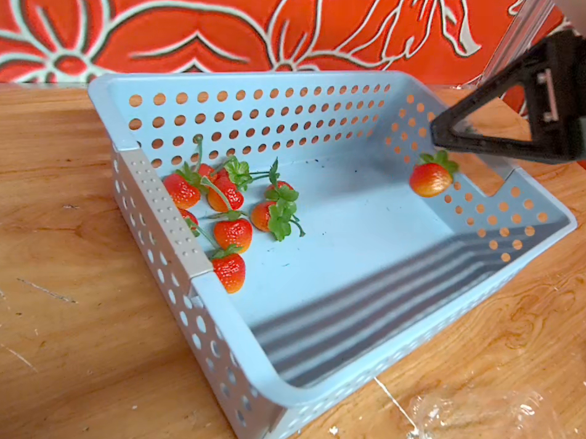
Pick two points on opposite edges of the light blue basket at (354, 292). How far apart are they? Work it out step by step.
True span: about 20.6 cm
Opposite edges: (231, 74), (418, 345)
Span in pixels = sqrt((418 - 231)^2 + (345 - 74)^2) = 329 px
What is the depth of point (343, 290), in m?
0.304
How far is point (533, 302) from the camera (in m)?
0.371
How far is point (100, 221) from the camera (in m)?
0.273
